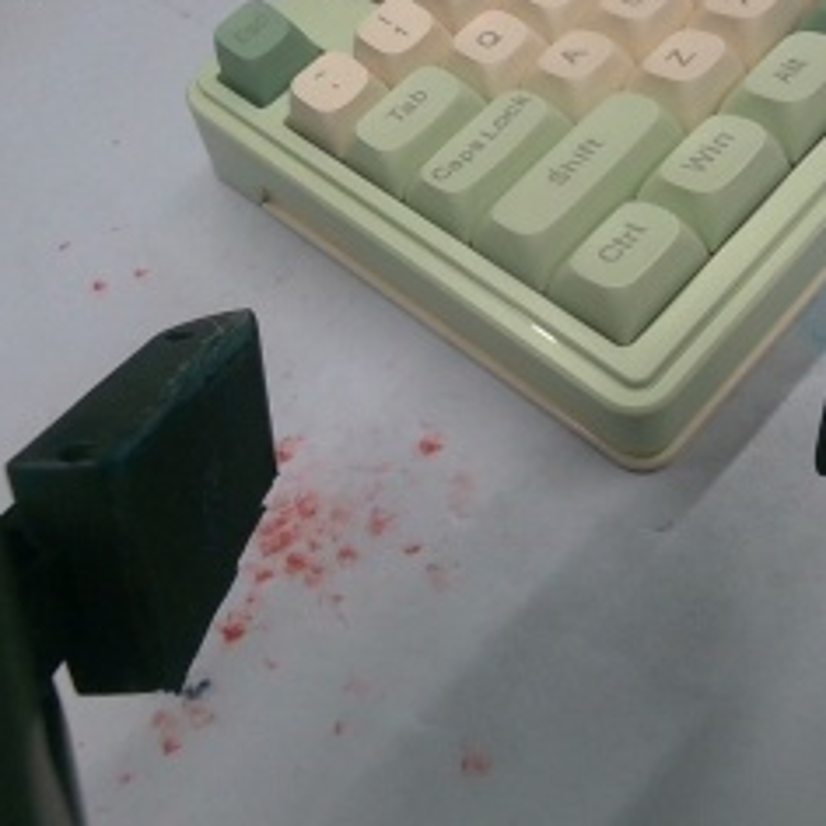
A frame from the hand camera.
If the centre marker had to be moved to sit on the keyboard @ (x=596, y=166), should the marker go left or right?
Right.
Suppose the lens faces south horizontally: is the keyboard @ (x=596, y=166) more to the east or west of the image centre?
West.
